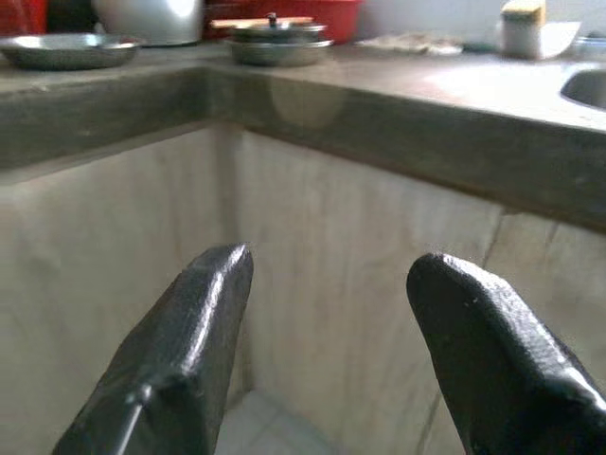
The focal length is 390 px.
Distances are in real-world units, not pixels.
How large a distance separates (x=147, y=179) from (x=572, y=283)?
0.54 m

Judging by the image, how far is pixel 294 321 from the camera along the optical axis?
751 mm

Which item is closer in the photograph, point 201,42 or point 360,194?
point 360,194

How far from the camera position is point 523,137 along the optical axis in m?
0.35

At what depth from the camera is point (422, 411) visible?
632 millimetres

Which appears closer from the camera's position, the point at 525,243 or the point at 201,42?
the point at 525,243

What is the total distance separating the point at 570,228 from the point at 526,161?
8.4 cm

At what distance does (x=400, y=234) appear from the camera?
50.7 centimetres

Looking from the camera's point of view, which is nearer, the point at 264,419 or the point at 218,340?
the point at 218,340

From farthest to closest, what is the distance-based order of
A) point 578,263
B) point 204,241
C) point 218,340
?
point 204,241 → point 578,263 → point 218,340

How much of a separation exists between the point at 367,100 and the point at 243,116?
204 mm

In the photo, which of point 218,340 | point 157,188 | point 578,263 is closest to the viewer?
point 218,340

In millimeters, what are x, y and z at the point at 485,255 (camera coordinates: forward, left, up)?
(444, -208, -33)

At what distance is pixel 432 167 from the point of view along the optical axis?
1.370ft

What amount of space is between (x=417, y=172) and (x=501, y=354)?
0.41 meters

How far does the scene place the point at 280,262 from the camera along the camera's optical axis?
2.279 feet

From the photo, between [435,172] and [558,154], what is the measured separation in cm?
11.4

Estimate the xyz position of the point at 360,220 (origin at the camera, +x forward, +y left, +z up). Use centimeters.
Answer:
(53.8, -7.7, 0.9)

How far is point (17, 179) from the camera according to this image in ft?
1.38

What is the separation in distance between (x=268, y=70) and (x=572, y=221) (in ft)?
1.32

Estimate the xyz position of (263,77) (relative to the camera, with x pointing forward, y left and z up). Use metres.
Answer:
(0.512, 0.055, 0.200)

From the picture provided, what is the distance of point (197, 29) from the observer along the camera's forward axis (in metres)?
0.78

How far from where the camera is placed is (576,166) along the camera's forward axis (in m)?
0.34
